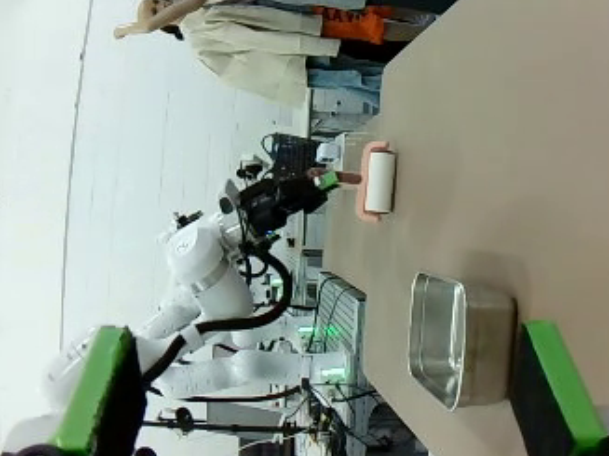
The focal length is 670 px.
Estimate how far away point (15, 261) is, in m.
3.731
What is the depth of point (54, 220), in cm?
381.2
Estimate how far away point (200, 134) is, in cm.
405.6
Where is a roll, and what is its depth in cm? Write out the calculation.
Location: (382, 166)
Edge pixels: (378, 213), (383, 152)
Apparent size = √((383 − 378)² + (213 − 152)²) = 61 px
Real size ≈ 10.5 cm
Distance = focal length × real size / apparent size = 670 × 10.5 / 61 = 115.3 cm
